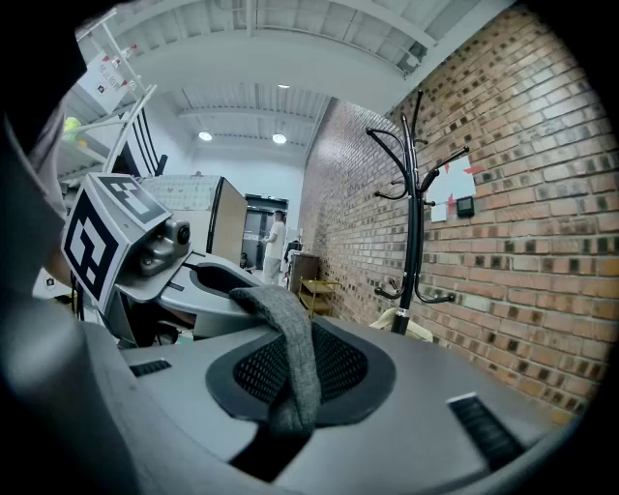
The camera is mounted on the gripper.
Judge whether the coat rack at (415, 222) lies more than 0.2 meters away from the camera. Yes.
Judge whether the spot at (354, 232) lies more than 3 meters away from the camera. No.
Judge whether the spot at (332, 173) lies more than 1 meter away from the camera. Yes.
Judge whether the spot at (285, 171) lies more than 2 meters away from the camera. Yes.
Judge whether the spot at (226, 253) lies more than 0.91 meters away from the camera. Yes.
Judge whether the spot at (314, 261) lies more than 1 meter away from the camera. Yes.
